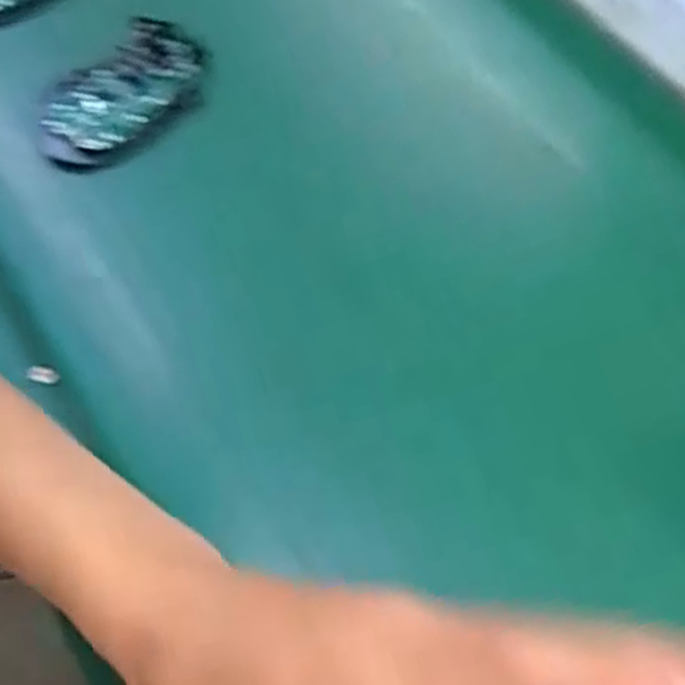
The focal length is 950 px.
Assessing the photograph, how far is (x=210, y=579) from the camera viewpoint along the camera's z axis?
0.937 feet

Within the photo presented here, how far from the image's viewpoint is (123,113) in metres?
0.54

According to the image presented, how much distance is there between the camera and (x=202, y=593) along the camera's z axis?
278mm

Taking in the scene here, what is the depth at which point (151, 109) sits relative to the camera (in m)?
0.55

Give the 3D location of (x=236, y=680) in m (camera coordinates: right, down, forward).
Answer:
(-0.029, 0.088, 0.248)

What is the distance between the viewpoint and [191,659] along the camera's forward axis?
258 millimetres

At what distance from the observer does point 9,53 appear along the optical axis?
0.58m

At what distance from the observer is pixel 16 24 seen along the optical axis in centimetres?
58.2

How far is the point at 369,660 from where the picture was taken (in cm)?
24.1

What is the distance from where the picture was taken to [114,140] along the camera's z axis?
534 millimetres

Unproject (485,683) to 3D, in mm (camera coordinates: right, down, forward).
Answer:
(33, 79, 229)
